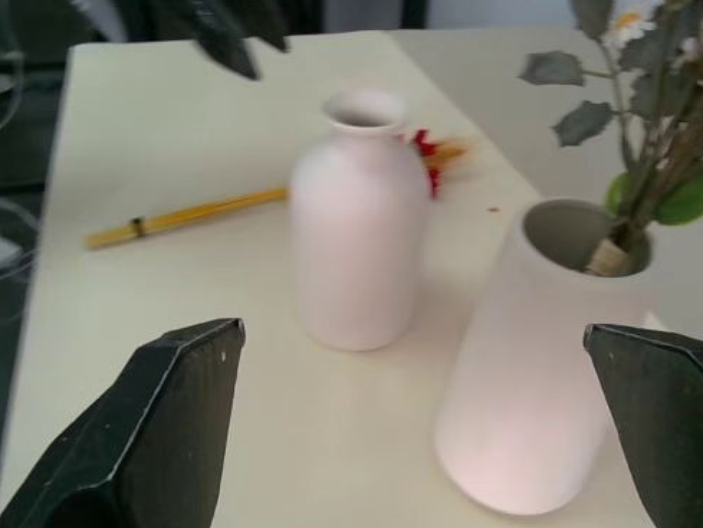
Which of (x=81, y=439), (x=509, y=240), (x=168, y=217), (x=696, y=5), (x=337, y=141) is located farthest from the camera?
(x=168, y=217)

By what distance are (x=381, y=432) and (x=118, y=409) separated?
0.26m

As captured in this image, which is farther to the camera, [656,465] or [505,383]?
[505,383]

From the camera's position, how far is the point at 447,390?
0.895 ft

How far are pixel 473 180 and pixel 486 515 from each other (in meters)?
0.31

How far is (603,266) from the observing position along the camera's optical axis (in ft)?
0.72

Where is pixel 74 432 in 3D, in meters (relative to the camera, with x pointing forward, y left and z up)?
(0.062, 0.030, -0.018)

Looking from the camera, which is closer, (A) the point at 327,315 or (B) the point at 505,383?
(B) the point at 505,383

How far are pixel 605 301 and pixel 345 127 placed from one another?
0.459ft

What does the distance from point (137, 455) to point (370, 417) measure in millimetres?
262

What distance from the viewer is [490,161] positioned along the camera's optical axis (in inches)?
20.95

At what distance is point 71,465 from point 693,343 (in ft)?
0.26

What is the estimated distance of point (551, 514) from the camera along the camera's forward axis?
0.898 feet

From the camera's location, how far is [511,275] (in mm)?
215

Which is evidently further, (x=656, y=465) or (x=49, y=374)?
(x=49, y=374)

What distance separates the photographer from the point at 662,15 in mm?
187

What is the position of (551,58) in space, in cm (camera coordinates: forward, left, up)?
(22.2, -7.8, 8.1)

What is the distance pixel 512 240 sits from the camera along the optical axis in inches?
8.51

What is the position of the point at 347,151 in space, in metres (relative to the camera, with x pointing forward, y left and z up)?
(0.278, 0.002, 0.054)

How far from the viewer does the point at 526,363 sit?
22.1 cm

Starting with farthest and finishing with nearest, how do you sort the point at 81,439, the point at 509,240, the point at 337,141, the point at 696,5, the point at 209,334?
the point at 337,141 → the point at 509,240 → the point at 696,5 → the point at 209,334 → the point at 81,439

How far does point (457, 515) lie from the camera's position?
0.886 feet

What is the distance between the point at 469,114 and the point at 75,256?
411 mm
